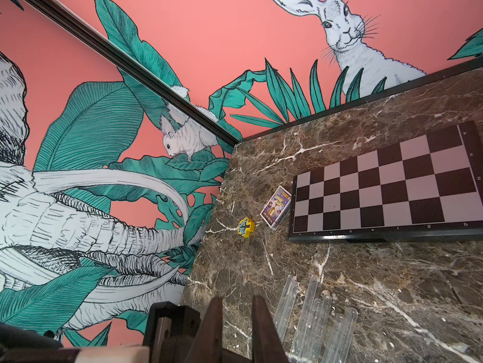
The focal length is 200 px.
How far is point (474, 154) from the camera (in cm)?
25.4
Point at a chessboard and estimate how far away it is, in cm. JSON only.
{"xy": [417, 188], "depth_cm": 28.5}
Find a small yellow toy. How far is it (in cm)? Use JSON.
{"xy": [246, 226], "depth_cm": 55.9}
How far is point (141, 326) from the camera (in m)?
0.672
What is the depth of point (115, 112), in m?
0.642
